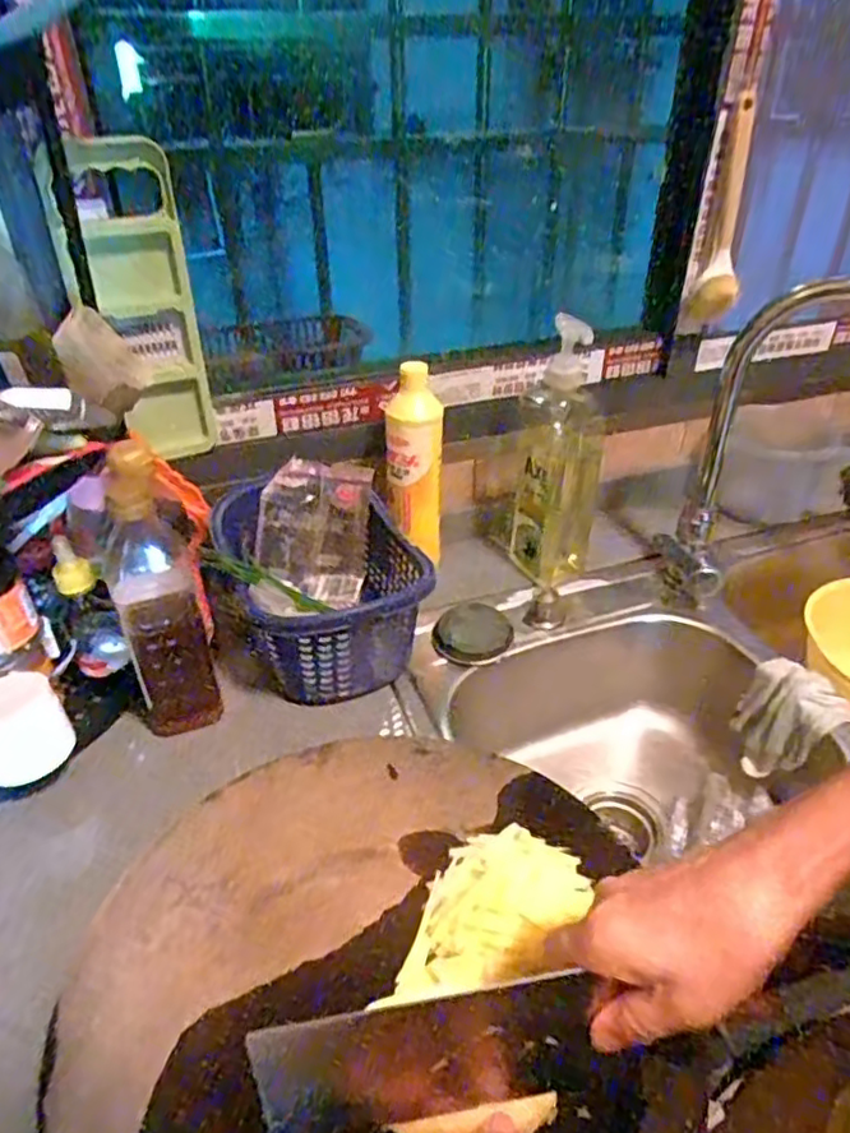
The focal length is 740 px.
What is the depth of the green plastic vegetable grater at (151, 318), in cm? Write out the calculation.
Edges: (112, 135), (180, 458)
Real span ≈ 29.8 cm
Span in the image = √((180 - 112)² + (458 - 135)²) = 330 px
Depth = focal length × real span / span in the image = 740 × 29.8 / 330 = 66.8 cm
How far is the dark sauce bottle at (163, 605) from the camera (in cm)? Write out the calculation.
Edges: (114, 443), (195, 729)
Real span ≈ 25.5 cm
Span in the image = √((195 - 114)² + (729 - 443)²) = 297 px
Depth = focal length × real span / span in the image = 740 × 25.5 / 297 = 63.5 cm
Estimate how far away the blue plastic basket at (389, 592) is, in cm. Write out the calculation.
Edges: (373, 492), (373, 692)
Real span ≈ 20.3 cm
Span in the image = 692 - 492 = 200 px
Depth = focal length × real span / span in the image = 740 × 20.3 / 200 = 75.1 cm
